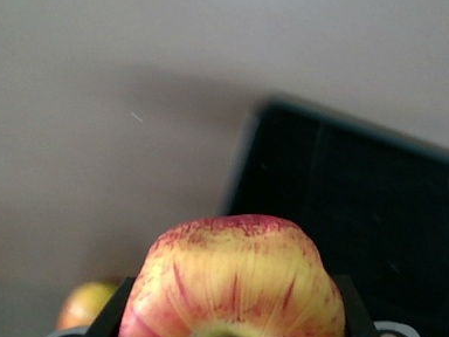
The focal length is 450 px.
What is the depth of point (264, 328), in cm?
12.2
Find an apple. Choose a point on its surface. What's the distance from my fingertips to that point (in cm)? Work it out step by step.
Where the fingertips would meet: pixel (239, 295), depth ≈ 16.4 cm
Apple: pixel (234, 313), depth ≈ 12.3 cm
Forward = object depth − fingertip depth = 12.3 − 16.4 = -4.1 cm
Right of the fingertips ≈ 0.1 cm
Down from the fingertips ≈ -1.1 cm
Total distance = √(forward² + right² + down²) = √((-4.1)² + 0.1² + (-1.1)²) = 4.2 cm
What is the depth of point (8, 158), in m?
0.369
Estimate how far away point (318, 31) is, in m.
0.348
